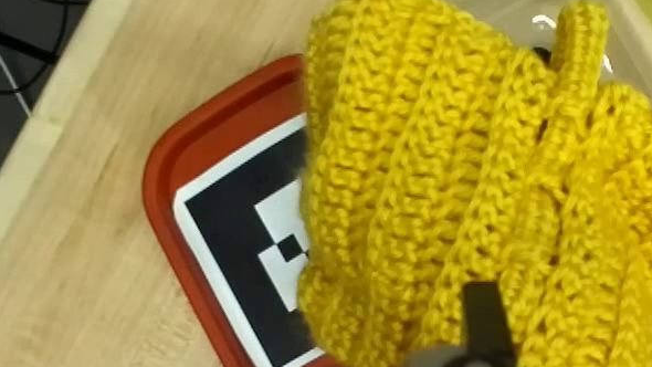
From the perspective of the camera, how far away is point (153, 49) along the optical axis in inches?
15.12

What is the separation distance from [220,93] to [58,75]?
0.274 ft

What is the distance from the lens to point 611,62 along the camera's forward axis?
0.322m

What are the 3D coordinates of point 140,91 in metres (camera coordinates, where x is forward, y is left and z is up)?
(0.384, 0.081, 0.040)

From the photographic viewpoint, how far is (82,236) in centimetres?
38.7

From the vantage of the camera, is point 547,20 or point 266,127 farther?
point 266,127

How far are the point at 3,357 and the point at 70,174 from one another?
9.1 centimetres

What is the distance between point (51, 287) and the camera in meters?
0.390

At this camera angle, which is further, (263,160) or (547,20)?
(263,160)

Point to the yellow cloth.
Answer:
(486,197)

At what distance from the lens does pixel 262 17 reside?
14.60 inches

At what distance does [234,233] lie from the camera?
1.188ft

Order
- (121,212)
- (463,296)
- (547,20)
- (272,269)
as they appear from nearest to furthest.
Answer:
(463,296)
(547,20)
(272,269)
(121,212)

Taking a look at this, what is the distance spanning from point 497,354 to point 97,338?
28.6 cm

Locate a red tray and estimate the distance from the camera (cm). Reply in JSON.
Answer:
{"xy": [209, 143], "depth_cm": 36.8}

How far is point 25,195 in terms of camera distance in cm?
39.6

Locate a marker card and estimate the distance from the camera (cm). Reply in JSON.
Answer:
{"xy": [237, 219], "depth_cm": 36.2}

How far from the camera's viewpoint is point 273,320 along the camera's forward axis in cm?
35.5

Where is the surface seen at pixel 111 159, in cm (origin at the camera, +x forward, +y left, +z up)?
(38.6, 9.5, 1.0)

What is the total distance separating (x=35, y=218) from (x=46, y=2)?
0.962 meters
